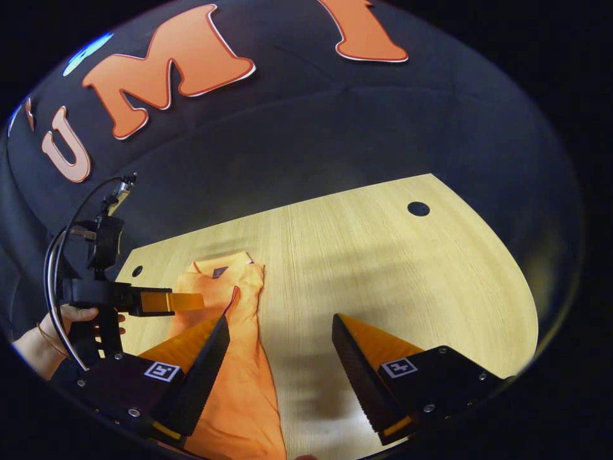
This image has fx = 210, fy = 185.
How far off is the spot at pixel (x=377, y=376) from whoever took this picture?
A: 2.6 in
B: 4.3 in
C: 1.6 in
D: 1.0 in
A
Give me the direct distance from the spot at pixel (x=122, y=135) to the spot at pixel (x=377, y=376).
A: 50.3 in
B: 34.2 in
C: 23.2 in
C
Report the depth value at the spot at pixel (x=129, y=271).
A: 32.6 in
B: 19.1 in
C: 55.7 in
B
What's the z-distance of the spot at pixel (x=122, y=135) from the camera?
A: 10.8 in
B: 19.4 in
A
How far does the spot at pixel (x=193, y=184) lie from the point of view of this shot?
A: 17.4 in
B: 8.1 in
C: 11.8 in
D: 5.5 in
A
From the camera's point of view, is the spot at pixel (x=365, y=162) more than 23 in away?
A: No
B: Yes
A
